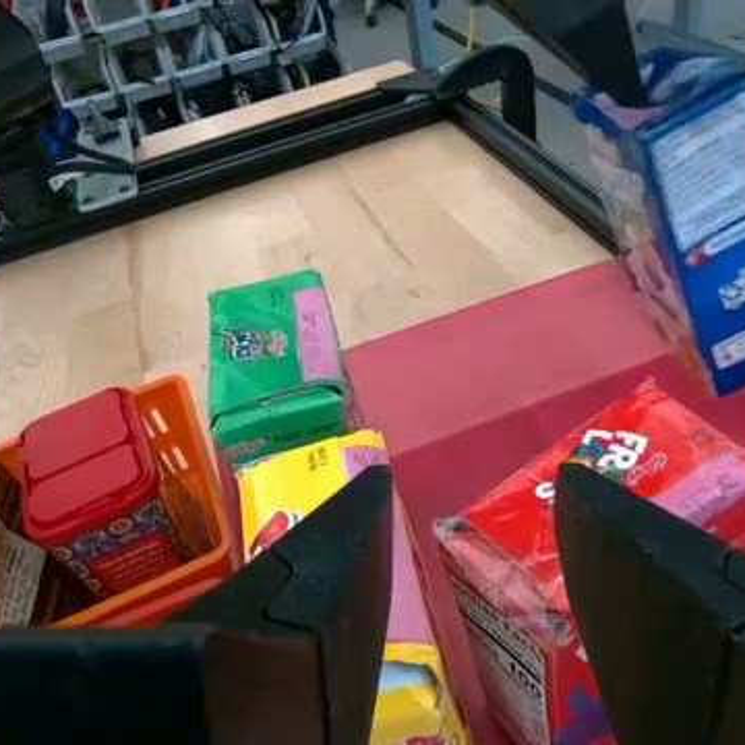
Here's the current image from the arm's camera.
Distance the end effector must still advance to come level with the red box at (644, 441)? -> 2.0 inches
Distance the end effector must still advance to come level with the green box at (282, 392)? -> 3.5 inches
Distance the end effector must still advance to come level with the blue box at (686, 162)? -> 5.3 inches
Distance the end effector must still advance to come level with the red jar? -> 4.2 inches
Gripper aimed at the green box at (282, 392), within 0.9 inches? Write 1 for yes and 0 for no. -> 0
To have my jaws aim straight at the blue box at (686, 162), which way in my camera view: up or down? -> up
